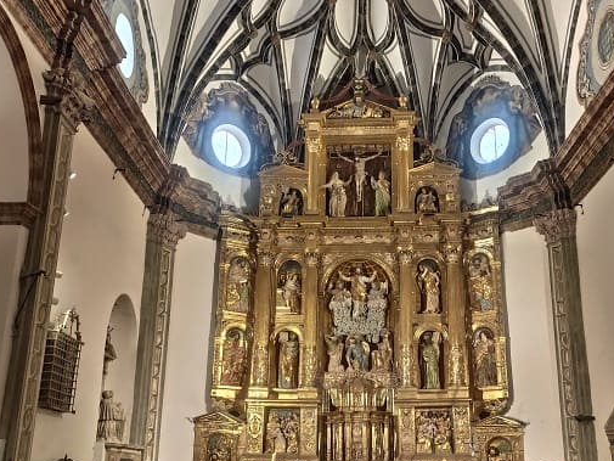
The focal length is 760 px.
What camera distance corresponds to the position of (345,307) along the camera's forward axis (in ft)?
63.9

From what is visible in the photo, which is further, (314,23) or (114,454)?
(314,23)

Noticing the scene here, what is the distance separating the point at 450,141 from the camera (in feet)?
70.5

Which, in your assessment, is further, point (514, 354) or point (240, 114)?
point (240, 114)

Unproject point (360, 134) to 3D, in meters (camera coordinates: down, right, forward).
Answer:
(-2.61, 1.46, 20.77)

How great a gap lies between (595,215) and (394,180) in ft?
19.3

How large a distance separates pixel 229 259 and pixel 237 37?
5807 millimetres

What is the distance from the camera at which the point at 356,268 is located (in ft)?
65.6

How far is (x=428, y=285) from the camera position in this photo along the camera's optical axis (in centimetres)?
1938

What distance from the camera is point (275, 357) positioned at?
19.4m

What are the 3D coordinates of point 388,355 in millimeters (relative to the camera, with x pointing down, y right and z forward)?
(3126, 2036, 18983)

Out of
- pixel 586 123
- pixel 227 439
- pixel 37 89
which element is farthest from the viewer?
pixel 227 439

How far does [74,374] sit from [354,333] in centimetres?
794

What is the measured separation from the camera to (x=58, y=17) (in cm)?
1214

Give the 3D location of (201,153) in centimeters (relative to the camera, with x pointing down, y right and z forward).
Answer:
(-205, -283, 2066)

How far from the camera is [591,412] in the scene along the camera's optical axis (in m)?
15.9

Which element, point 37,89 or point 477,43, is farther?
point 477,43

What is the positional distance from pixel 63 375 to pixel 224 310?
6.86m

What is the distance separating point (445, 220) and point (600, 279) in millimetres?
4936

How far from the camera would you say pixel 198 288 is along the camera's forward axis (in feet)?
63.4

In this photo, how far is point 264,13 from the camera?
66.1 feet

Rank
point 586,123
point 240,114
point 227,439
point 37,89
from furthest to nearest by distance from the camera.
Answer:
point 240,114 → point 227,439 → point 586,123 → point 37,89

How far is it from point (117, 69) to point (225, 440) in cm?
890
